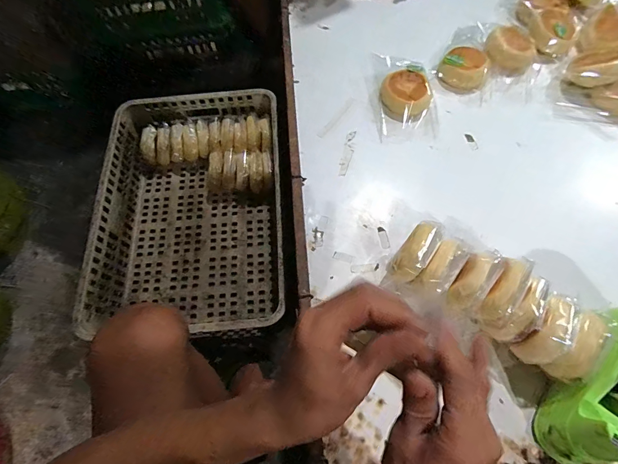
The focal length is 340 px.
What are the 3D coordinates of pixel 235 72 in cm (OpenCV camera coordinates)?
(-25.2, -54.1, 116.5)

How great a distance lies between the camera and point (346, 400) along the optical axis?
0.707ft

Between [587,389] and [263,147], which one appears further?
[263,147]

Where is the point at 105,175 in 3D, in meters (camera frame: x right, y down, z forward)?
(-0.472, -0.131, 0.784)

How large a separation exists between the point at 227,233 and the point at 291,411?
27.08 inches

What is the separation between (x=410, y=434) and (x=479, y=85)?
667 mm

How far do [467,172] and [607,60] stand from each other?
0.342 m

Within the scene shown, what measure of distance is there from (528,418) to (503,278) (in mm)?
184

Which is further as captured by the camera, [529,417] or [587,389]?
[529,417]

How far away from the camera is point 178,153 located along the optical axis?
92.3cm

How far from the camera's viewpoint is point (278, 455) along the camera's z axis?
429 millimetres

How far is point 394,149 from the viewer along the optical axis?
62.3 centimetres

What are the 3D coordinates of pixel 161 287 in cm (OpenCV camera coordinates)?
(-35.6, 13.5, 81.0)

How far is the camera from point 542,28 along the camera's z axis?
0.675m

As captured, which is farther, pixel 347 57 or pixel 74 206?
pixel 74 206

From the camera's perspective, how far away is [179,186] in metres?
0.945

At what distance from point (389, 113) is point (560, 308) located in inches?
16.35

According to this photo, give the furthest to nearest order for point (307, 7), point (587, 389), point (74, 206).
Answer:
point (74, 206) > point (307, 7) > point (587, 389)

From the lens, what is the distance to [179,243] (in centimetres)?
86.1

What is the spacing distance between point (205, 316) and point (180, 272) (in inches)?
5.24

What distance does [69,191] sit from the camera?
1.023 m

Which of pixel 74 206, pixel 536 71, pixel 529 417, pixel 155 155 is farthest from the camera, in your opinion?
pixel 74 206

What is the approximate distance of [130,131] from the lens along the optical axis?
916 mm
